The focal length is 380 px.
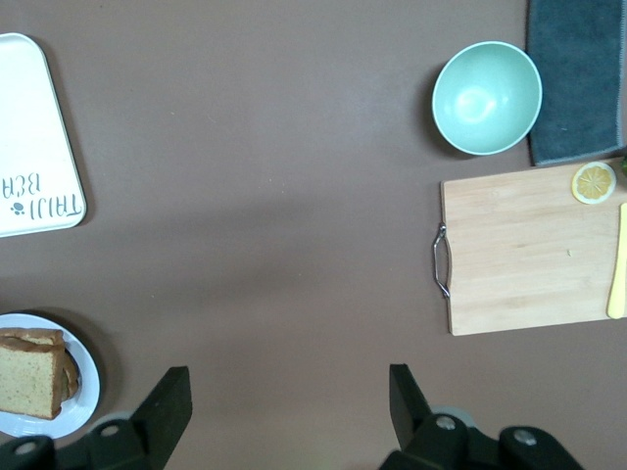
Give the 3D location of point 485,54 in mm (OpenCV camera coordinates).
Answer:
(211, -227, 469)

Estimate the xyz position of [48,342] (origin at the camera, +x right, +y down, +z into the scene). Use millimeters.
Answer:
(-394, 156, 554)

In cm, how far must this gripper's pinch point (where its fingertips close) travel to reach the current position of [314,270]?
40.7

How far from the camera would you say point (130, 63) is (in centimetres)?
51.5

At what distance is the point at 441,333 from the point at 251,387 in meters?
0.316

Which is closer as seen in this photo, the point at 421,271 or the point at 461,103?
the point at 461,103

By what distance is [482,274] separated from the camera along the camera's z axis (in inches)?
21.85

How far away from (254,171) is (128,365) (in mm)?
381

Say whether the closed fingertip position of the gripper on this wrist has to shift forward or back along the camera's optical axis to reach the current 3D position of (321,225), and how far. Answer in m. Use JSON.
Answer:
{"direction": "forward", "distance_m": 0.392}

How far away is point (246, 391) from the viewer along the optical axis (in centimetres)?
61.8

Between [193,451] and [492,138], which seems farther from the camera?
[193,451]

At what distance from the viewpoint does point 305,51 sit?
506 millimetres

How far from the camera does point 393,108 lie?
0.519 m

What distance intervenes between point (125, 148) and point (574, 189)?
2.084 feet

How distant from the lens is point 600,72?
0.499m

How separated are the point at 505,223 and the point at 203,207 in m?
0.435

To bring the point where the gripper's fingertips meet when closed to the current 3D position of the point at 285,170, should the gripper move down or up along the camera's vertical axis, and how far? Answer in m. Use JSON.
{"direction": "up", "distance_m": 0.153}

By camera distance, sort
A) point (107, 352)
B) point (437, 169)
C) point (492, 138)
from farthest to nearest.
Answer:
point (107, 352) → point (437, 169) → point (492, 138)

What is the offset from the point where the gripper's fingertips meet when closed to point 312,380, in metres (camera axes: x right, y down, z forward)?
(0.005, 0.172, 0.446)

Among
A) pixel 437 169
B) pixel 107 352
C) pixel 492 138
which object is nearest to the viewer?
pixel 492 138

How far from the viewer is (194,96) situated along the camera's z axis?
0.522 m

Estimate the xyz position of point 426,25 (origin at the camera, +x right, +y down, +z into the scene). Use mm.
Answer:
(146, -278, 496)

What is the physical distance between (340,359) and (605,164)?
472 mm

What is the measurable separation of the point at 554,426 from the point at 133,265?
0.721m

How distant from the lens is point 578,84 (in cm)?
50.3

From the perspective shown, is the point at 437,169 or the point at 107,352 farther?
the point at 107,352

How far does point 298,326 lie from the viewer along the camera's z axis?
0.591 meters
